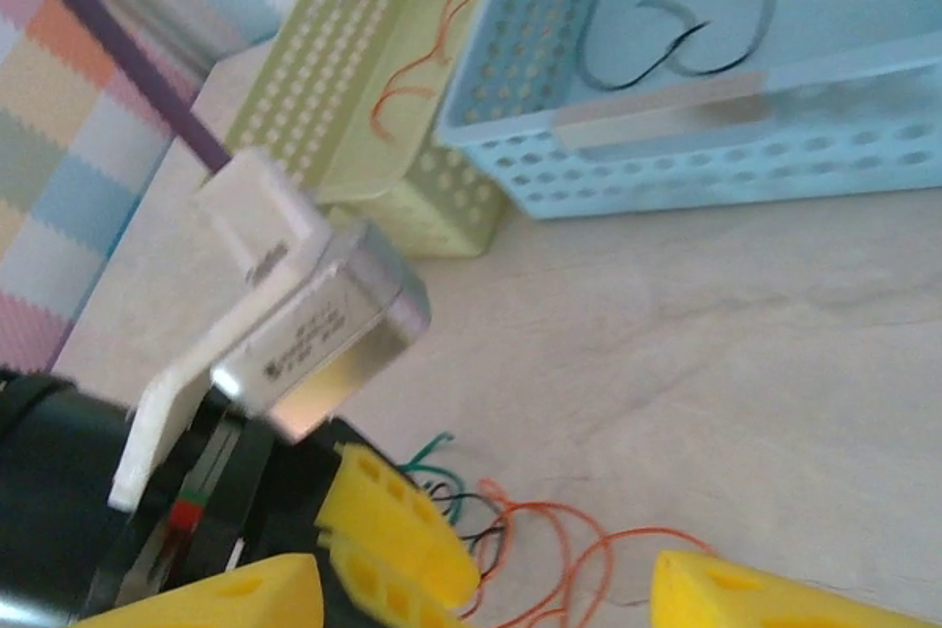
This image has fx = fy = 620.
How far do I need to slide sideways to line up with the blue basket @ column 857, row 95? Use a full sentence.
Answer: The lateral move that lines the hand up with the blue basket @ column 857, row 95 is 12 cm right.
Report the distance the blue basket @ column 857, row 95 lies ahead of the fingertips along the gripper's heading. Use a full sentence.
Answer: Moving straight along its axis, the tool tip reaches the level of the blue basket @ column 857, row 95 after 15 cm.
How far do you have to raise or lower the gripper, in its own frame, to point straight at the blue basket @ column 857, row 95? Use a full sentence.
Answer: The up/down offset of the blue basket @ column 857, row 95 from the tool axis, in the end effector's frame, is 6 cm up.
